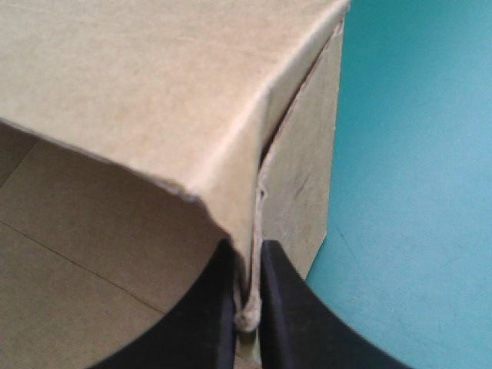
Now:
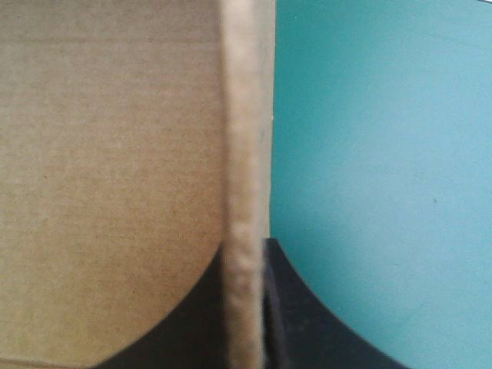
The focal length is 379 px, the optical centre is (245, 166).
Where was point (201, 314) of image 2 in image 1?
on the gripper
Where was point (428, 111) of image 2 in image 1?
out of view
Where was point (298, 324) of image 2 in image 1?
on the gripper
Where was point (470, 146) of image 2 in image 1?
out of view
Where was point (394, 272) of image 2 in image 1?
out of view
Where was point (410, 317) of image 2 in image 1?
out of view
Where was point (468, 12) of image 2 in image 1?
out of view
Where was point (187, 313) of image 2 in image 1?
on the gripper
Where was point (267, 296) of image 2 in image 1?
on the gripper
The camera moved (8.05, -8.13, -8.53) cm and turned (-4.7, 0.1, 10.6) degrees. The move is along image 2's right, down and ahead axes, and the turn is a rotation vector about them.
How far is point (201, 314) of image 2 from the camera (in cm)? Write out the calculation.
Same point in image 1: it moves with the camera, so can't triangulate
Depth by eye ≈ 7.7 cm
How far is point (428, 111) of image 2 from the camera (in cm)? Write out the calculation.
Same point in image 1: out of view, so can't triangulate
Depth by eye ≈ 36.7 cm
